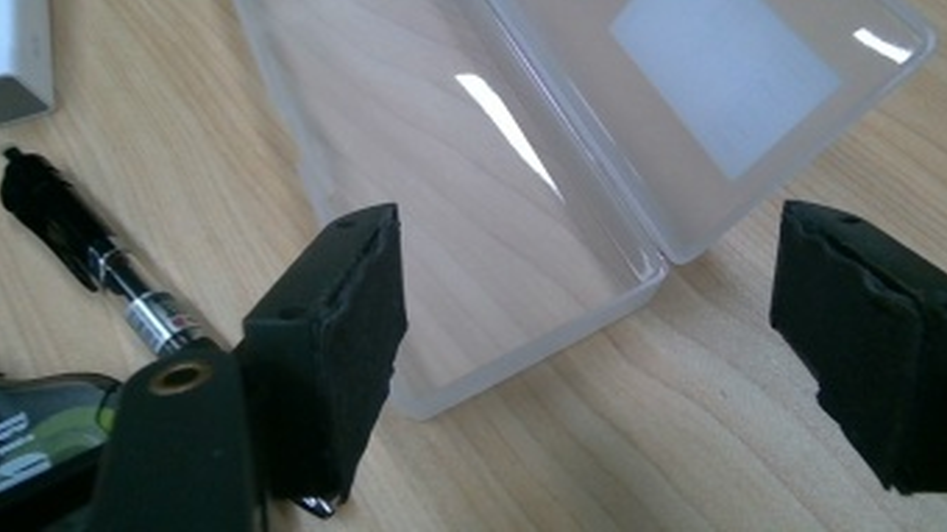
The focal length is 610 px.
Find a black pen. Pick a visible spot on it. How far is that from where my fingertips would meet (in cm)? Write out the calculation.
Where the fingertips would meet: pixel (584, 232), depth ≈ 11.2 cm
Black pen: pixel (40, 199), depth ≈ 17.0 cm
Ahead = object depth - fingertip depth = 17.0 - 11.2 = 5.8 cm
Right of the fingertips ≈ -14.9 cm
Down from the fingertips ≈ -0.6 cm
Straight-line distance = sqrt(ahead^2 + right^2 + down^2) = sqrt(5.8^2 + (-14.9)^2 + (-0.6)^2) = 16.0 cm
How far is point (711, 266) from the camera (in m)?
0.167
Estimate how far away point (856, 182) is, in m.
0.180
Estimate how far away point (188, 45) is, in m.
0.209
